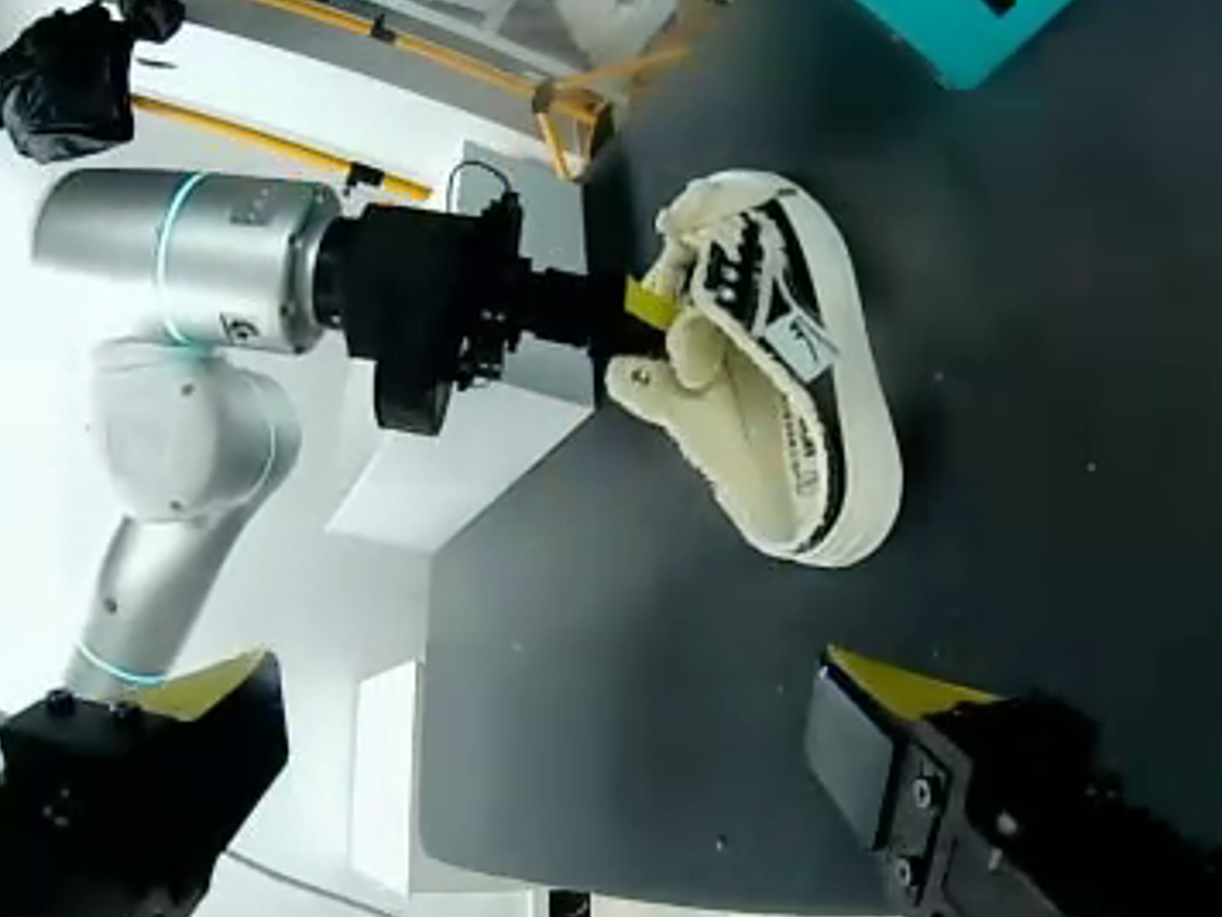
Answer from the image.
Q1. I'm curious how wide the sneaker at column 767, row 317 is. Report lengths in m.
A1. Maybe 0.131 m.

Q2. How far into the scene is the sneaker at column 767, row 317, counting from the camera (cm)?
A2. It's 33.7 cm away.

